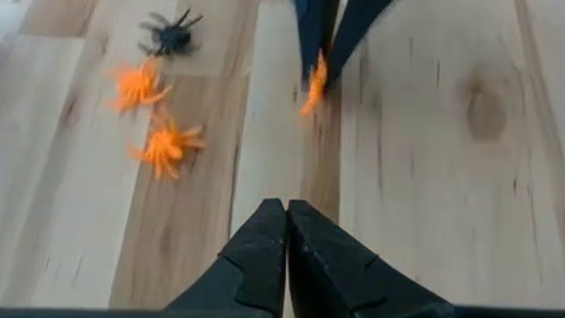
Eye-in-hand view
> Camera distance of the point at (370, 277) (cm)? Leave out the unit.
7.0
> In this photo, does the point at (397, 282) lie less than 3 centimeters from the point the shot was taken from?
No
> I want the one farther from the camera, the point at (410, 47) or the point at (25, 242).
point at (410, 47)
> What distance separates the point at (410, 47) from the point at (344, 117) (cm)? Leave out the unit.
5.3
> What's the depth to the point at (344, 117) (cm)? Leave out the unit.
20.8
